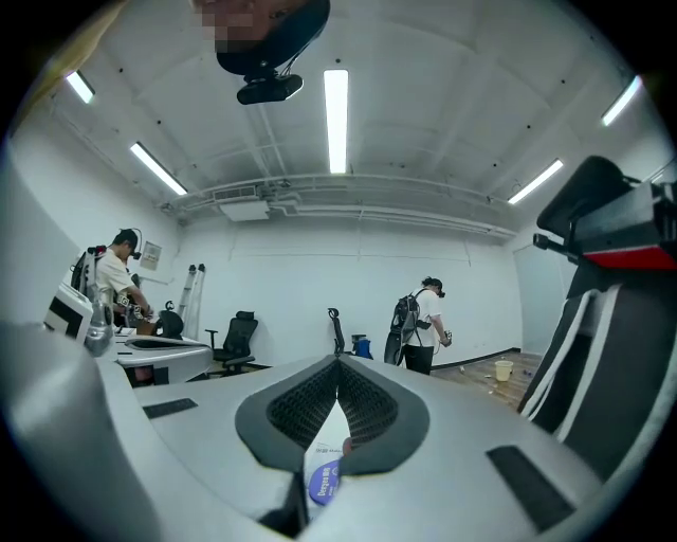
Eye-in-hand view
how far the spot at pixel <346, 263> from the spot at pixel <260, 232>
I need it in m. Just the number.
1.78
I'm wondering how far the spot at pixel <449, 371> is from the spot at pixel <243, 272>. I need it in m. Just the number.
4.12
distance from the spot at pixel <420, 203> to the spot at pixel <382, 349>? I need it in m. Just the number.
2.97
